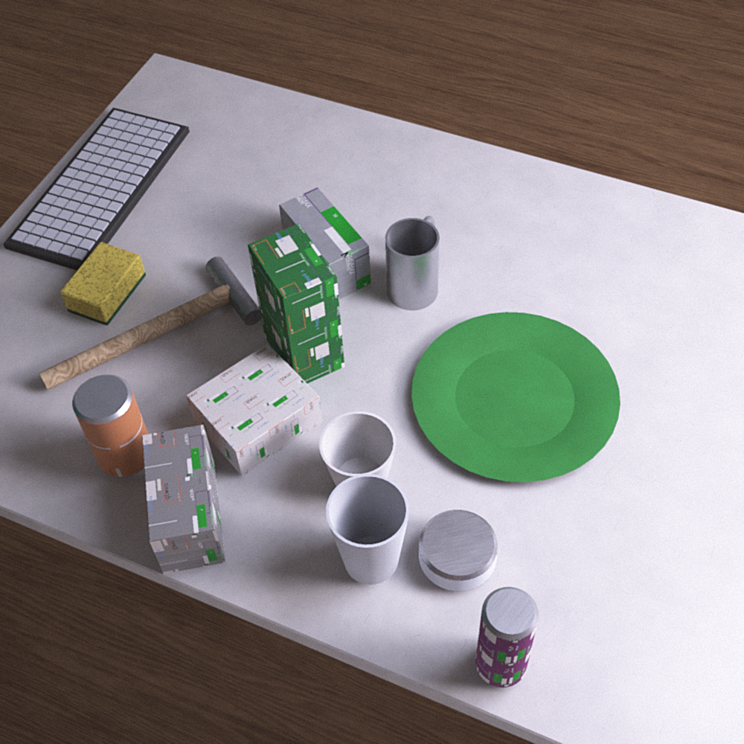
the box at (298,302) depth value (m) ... 1.19
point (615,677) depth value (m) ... 1.08
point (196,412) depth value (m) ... 1.25
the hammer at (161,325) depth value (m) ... 1.35
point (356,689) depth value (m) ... 1.94
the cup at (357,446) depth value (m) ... 1.23
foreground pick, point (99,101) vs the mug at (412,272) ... mug at (412,272)
